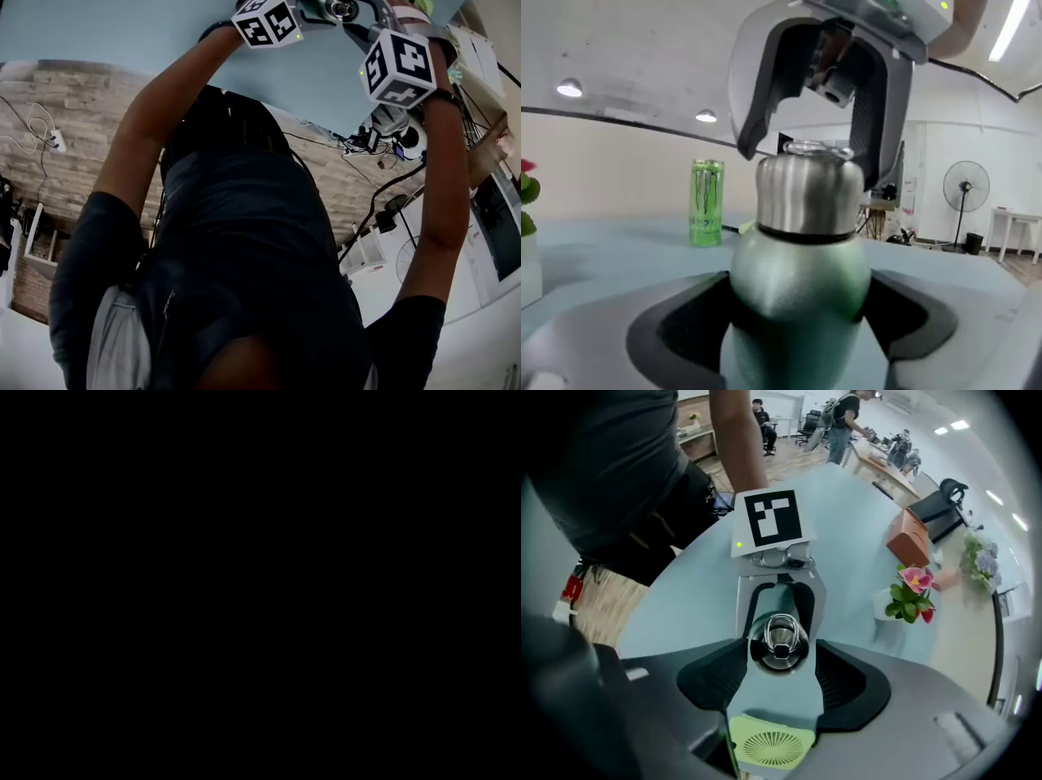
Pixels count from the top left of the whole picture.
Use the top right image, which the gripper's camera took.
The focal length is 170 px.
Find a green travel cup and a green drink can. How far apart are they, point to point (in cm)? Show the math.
Green travel cup: at (798, 294), depth ≈ 7.2 cm
Green drink can: at (704, 199), depth ≈ 25.0 cm
Gap across the image ≈ 14.4 cm
Depth gap = 25.0 − 7.2 = 17.8 cm
Straight-line distance = √(gap across the image² + depth gap²) = √(14.4² + 17.8²) = 22.9 cm
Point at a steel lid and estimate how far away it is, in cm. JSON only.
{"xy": [807, 195], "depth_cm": 7.6}
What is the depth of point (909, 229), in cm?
285.3
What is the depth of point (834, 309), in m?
0.073
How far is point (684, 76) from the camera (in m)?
3.488
